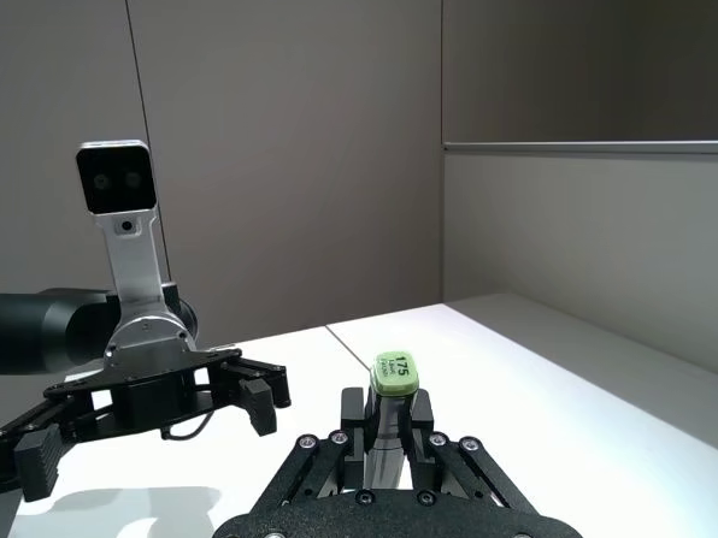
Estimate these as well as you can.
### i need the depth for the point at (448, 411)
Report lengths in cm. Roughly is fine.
70 centimeters

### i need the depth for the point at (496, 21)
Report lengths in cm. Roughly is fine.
180 centimeters

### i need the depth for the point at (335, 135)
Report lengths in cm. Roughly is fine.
165 centimeters

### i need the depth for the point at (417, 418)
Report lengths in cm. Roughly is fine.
15 centimeters

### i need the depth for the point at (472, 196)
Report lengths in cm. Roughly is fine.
129 centimeters

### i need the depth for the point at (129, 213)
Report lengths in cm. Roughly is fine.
30 centimeters

